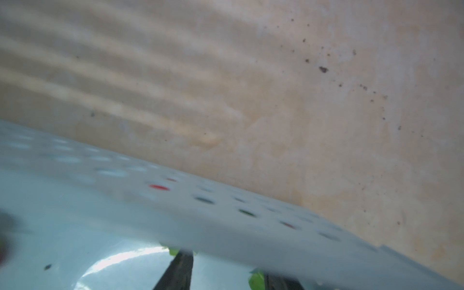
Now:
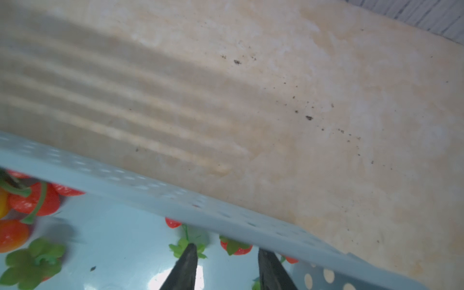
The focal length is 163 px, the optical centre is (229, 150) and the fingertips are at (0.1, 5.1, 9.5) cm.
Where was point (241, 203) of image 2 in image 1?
[234, 182]
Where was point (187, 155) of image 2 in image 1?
[162, 120]
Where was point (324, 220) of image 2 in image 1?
[337, 200]
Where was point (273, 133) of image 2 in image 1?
[276, 90]
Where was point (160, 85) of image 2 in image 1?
[117, 21]
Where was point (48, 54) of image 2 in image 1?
out of view
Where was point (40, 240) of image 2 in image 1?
out of view
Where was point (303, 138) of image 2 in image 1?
[315, 97]
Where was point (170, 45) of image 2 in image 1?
out of view
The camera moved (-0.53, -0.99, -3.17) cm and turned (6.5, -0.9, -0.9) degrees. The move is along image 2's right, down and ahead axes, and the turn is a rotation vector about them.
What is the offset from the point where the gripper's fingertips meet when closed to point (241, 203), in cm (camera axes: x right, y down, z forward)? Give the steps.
In image 1: (234, 182)
Lens distortion: small
Without the rotation = (234, 182) rotated by (-6.5, 0.9, 0.9) degrees = (236, 202)
Disparity in x = 236 − 241 = -5 px, too small to triangulate
Depth ≈ 13.6 cm
Right of the camera ≈ 1.0 cm
Down from the camera ≈ 4.1 cm
From the fingertips = (right, down, depth) − fingertips = (1.0, 4.1, 13.6) − (0.1, 5.1, 9.5) = (0.9, -1.0, 4.1) cm
Would the fingertips close on that exact spot? no
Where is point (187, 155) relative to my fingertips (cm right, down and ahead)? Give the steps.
In image 1: (162, 120)
Lens distortion: small
Without the rotation = (162, 120) rotated by (-6.5, 0.9, 0.9) degrees = (166, 138)
Disparity in x = 166 − 187 = -21 px
Pixels from centre = 166 − 229 = -63 px
Depth = (focal length × move right − pixels from centre × move ahead) / disparity = (163 × (-0.53) − (-63) × (-3.17)) / (-21) = (-86.39 − 199.71) / (-21) = -286.1 / (-21) = 13.6 cm
Right of the camera = (x − centre x) × depth / focal length = (187 − 229) × 13.6 / 163 = -3.5 cm
Down from the camera = (y − centre y) × depth / focal length = (155 − 150) × 13.6 / 163 = 0.4 cm
From the fingertips = (right, down, depth) − fingertips = (-3.5, 0.4, 13.6) − (0.1, 5.1, 9.5) = (-3.6, -4.7, 4.1) cm
Would the fingertips close on that exact spot? no
